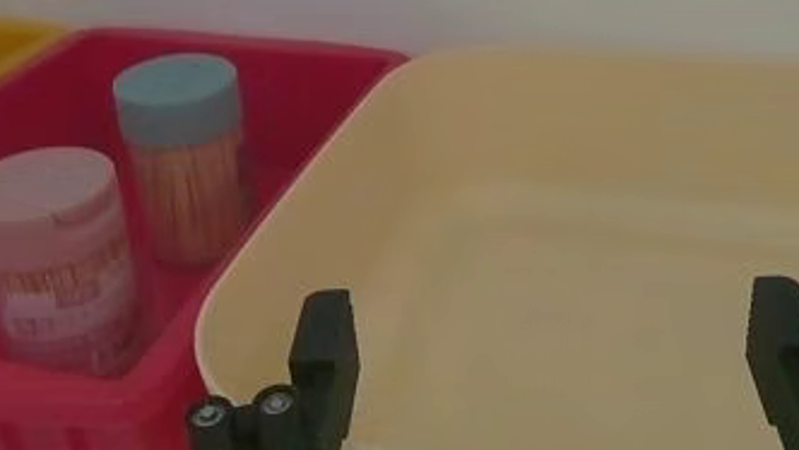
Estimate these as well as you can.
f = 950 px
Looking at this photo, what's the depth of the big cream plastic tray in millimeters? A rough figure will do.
424 mm
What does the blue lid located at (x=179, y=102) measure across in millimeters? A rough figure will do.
48 mm
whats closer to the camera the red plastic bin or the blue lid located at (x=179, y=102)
The red plastic bin
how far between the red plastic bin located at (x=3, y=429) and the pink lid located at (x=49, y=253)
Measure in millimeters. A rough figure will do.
63 mm
